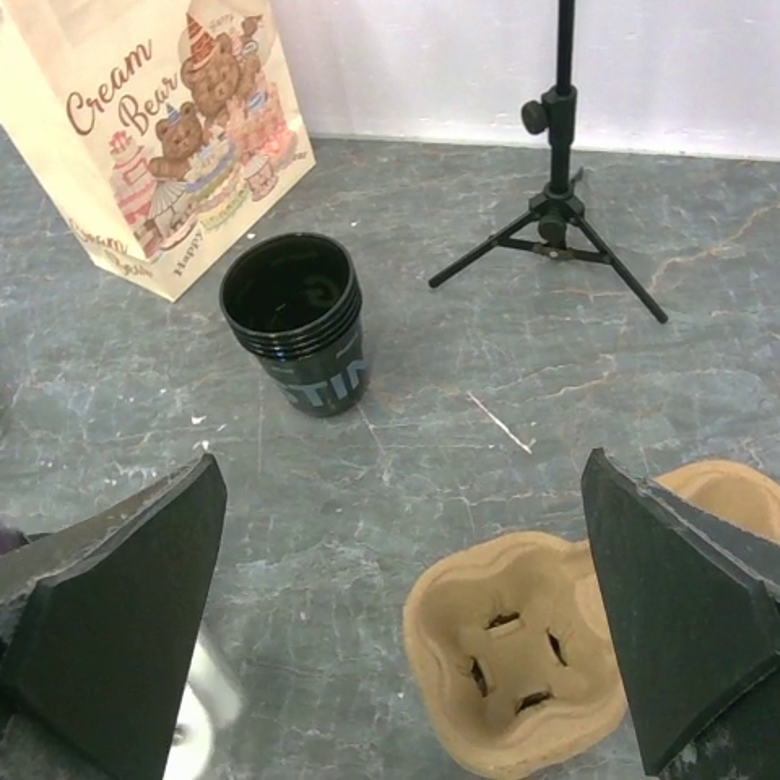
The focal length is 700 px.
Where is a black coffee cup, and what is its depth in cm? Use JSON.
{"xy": [290, 285], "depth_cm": 49.7}
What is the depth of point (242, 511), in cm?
49.5
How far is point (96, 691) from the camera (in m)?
0.09
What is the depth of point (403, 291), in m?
0.59
